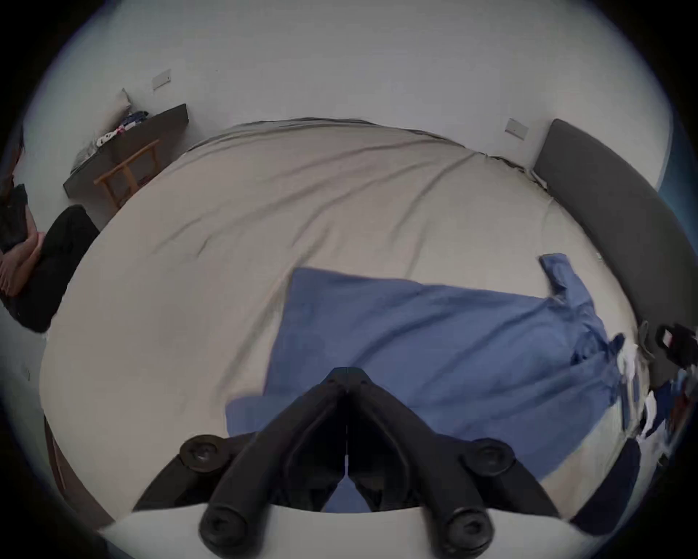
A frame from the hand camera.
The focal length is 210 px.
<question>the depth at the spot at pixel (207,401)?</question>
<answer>15.0cm.</answer>
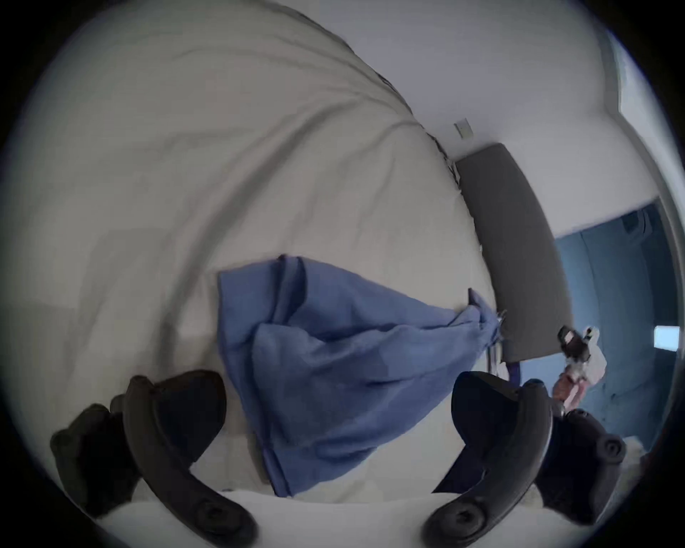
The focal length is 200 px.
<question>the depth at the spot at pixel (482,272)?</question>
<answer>77.8cm.</answer>
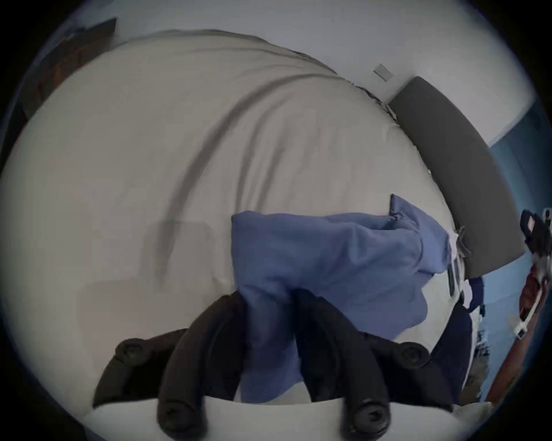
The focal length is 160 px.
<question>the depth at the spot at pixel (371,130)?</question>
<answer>36.9cm.</answer>
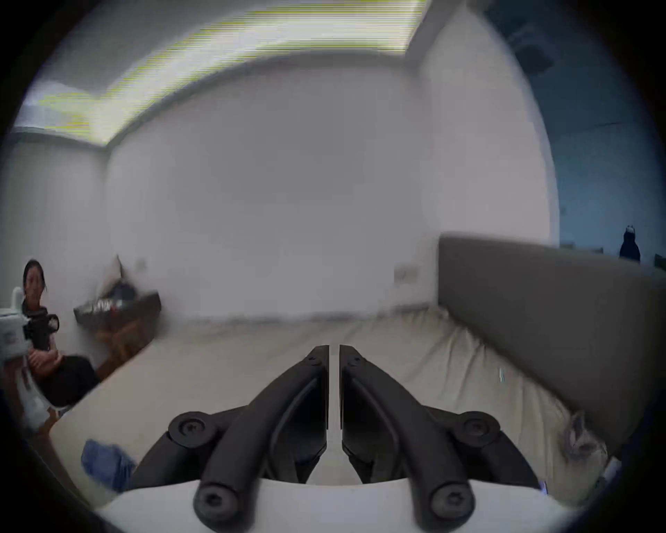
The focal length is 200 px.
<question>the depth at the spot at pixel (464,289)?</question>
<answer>91.4cm.</answer>
